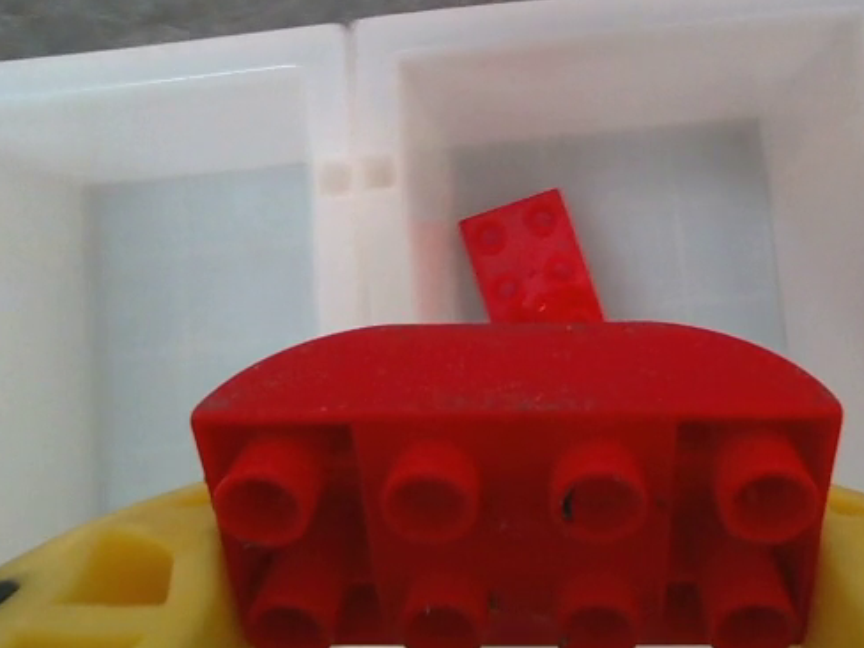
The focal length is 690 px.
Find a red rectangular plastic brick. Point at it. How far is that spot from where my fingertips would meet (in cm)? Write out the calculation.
Where the fingertips would meet: at (539, 510), depth ≈ 9.3 cm
Red rectangular plastic brick: at (594, 489), depth ≈ 6.7 cm
Forward = object depth - fingertip depth = 6.7 - 9.3 = -2.6 cm
Right of the fingertips ≈ 0.5 cm
Down from the fingertips ≈ -1.2 cm
Distance = sqrt(forward^2 + right^2 + down^2) = sqrt((-2.6)^2 + 0.5^2 + (-1.2)^2) = 2.9 cm
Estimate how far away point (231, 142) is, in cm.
19.9
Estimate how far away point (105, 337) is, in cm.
22.1
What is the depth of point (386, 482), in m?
0.066
